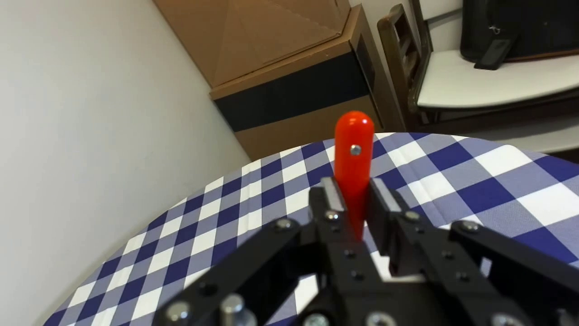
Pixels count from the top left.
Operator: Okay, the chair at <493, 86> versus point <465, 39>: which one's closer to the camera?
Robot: The chair at <493, 86>
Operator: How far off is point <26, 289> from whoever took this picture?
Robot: 24.1 in
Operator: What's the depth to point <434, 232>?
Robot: 4.7 in
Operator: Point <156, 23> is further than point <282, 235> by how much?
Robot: 39.9 in
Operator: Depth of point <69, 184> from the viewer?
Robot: 28.7 in
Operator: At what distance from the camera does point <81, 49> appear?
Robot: 33.1 in
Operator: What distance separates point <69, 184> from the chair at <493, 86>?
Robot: 40.2 in
